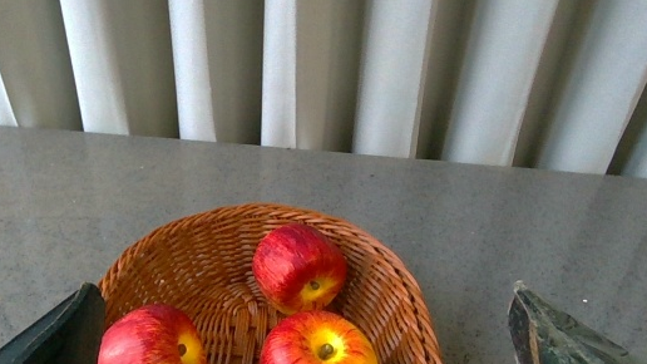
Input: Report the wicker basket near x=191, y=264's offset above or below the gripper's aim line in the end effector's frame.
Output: 19.6 centimetres down
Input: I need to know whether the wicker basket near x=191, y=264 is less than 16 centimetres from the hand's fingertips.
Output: no
